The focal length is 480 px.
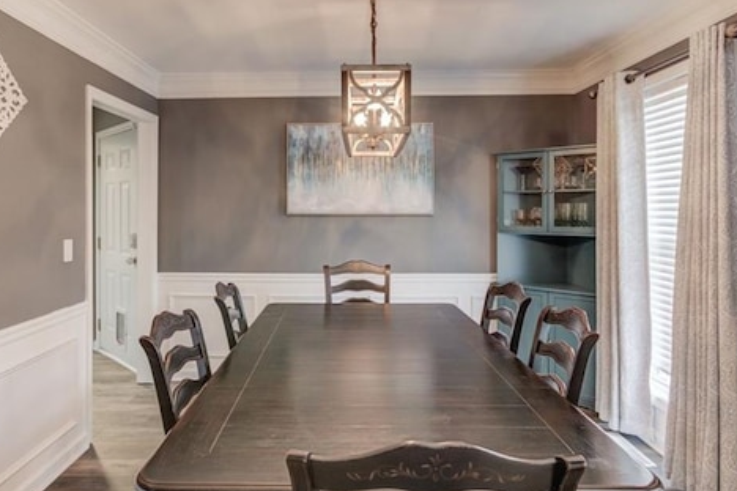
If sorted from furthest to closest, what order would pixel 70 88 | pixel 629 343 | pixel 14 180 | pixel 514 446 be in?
pixel 629 343 → pixel 70 88 → pixel 14 180 → pixel 514 446

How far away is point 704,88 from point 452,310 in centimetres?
171

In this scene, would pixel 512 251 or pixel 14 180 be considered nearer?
pixel 14 180

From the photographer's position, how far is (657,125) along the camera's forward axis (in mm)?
3039

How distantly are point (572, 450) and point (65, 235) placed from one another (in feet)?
8.88

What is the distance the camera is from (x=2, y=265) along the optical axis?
2154 mm

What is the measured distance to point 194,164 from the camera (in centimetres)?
394

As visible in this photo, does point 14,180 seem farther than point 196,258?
No

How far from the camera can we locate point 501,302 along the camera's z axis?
399 cm

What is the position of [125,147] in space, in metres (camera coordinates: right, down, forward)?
(-2.26, -0.91, 4.22)

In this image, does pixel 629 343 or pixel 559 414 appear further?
pixel 629 343

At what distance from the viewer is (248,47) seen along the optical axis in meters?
3.19

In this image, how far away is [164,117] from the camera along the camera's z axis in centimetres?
391

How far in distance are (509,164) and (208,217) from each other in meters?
2.56

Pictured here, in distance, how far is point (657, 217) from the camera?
310 centimetres

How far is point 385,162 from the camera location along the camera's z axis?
13.0ft

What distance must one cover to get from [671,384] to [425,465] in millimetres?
2388

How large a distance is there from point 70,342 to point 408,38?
281 cm

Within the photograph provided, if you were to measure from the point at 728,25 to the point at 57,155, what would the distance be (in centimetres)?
353

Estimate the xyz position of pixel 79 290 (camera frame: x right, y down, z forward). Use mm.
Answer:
(-1771, 272, 2821)

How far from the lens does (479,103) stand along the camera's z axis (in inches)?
159

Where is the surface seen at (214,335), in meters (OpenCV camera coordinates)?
(-1.31, 0.76, 4.03)

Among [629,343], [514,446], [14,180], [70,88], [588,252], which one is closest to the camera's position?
[514,446]
